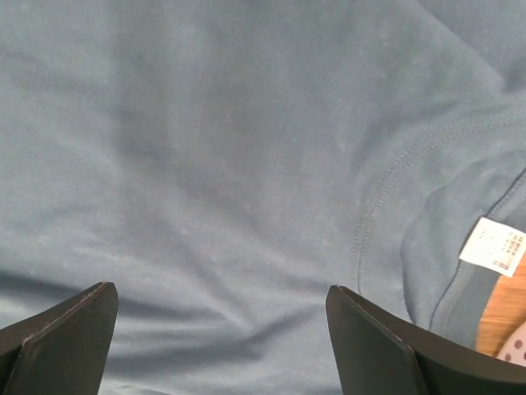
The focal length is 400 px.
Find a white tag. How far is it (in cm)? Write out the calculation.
Pixel: (496, 246)
Opposite edges: (469, 236), (521, 257)
Span in the image = sqrt((521 - 469)^2 + (257 - 236)^2) = 56 px
Actual span: about 3.0 cm
Distance from the camera = focal length * actual span / span in the image = 400 * 3.0 / 56 = 21.4 cm
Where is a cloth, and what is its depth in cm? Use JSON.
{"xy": [228, 159], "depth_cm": 21.9}
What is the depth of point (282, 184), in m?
0.224
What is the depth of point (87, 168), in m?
0.224
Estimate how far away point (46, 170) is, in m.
0.226
